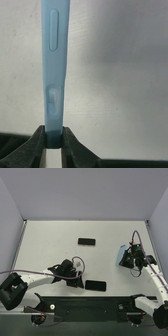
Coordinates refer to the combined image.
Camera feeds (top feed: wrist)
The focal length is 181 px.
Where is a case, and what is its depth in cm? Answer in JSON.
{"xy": [55, 66], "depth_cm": 9.8}
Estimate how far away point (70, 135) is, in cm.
11.8
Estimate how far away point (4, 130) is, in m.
0.333
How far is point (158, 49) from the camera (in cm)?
21.6
